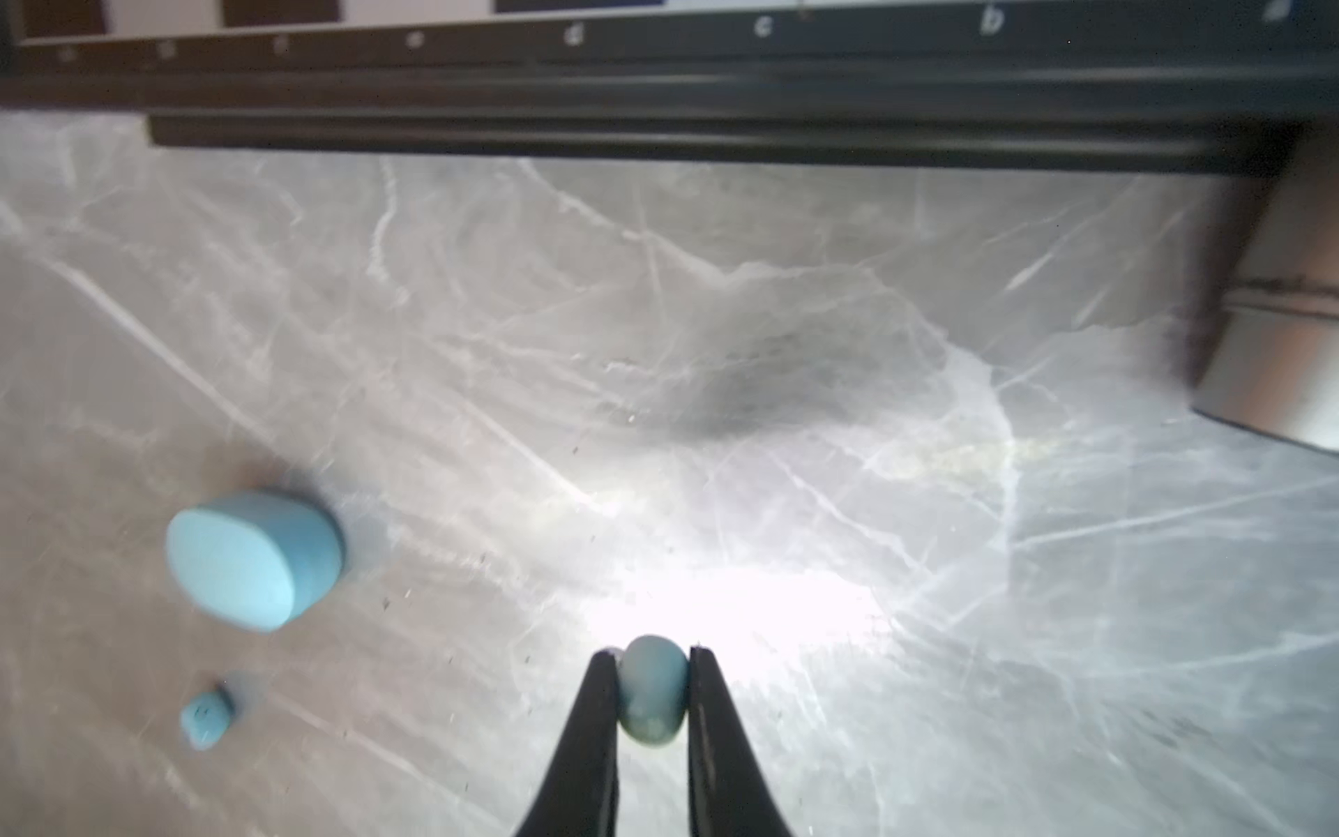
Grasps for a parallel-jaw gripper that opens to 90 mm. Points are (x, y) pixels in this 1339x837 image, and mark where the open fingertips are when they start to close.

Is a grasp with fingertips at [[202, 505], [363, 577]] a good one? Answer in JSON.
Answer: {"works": true}

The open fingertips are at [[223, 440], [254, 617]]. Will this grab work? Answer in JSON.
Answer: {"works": true}

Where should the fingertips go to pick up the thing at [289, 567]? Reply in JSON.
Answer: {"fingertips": [[250, 445], [287, 629]]}

